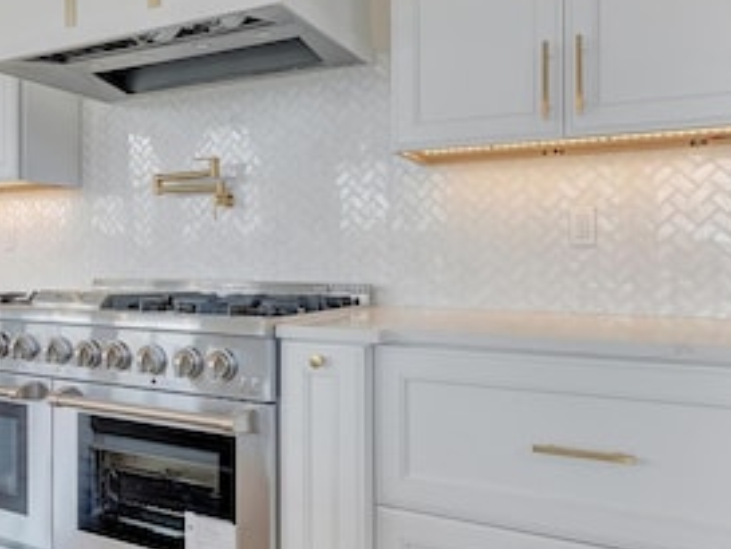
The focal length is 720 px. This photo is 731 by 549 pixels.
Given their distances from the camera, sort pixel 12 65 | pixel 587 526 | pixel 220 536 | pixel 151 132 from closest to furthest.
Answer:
1. pixel 587 526
2. pixel 220 536
3. pixel 12 65
4. pixel 151 132

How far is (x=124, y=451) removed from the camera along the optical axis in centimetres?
199

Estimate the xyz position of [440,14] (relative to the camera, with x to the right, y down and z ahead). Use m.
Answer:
(0.19, -0.69, 1.94)

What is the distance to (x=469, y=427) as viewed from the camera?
1.63 m

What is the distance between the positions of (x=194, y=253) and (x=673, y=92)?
1.69 m

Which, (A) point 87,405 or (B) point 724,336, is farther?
(A) point 87,405

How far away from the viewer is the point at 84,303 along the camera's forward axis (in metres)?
2.27

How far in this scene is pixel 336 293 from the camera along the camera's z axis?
2421mm

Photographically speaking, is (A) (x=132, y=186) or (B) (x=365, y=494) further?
(A) (x=132, y=186)

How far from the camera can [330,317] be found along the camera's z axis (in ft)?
6.39

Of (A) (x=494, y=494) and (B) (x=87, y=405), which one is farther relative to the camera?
(B) (x=87, y=405)

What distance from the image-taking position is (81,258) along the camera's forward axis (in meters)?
2.91

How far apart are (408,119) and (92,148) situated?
1537 mm

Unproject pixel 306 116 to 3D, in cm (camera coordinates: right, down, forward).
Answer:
(-22, -55, 250)

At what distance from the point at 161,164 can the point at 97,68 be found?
0.49 m

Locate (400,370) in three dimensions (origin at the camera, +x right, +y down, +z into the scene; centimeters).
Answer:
(7, 23, 170)

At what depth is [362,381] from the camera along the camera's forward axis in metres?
1.70

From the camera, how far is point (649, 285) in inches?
82.7

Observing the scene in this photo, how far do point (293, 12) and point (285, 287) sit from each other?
0.96m

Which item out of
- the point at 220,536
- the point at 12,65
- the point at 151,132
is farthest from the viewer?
the point at 151,132

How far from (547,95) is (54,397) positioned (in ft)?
5.25

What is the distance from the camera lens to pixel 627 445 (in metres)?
1.51

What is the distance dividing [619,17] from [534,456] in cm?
105
